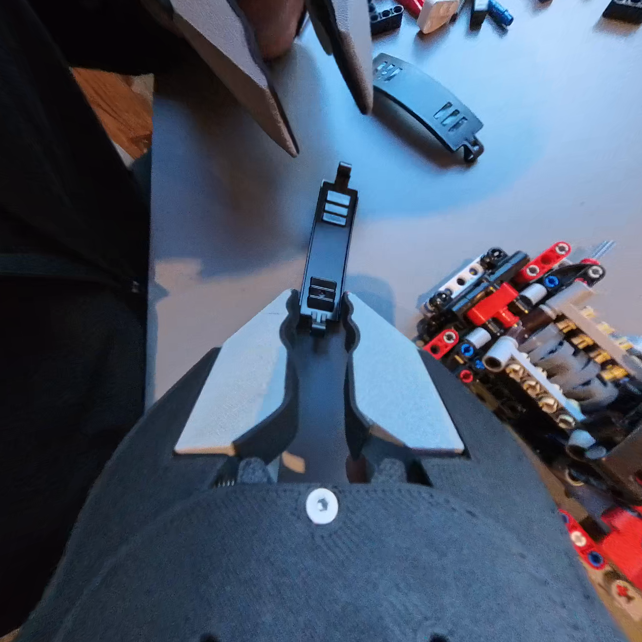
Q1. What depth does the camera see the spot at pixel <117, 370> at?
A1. Somewhere near 163 millimeters.

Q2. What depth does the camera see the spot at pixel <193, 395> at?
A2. Somewhere near 76 millimeters.

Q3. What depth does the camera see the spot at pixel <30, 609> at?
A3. Somewhere near 147 millimeters.

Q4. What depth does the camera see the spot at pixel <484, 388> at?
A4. Somewhere near 121 millimeters.

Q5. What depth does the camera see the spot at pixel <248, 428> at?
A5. Somewhere near 67 millimeters.

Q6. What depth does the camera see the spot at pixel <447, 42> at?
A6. Somewhere near 180 millimeters.

